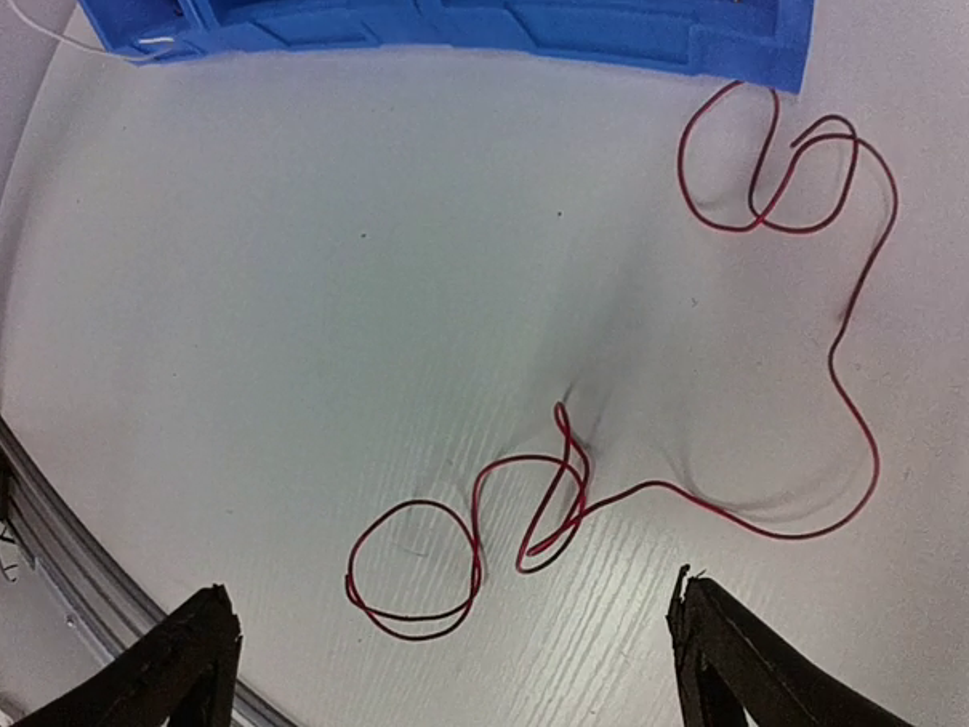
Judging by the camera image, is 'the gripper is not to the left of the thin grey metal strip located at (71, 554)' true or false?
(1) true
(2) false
1
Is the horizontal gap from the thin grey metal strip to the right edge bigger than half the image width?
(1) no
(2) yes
2
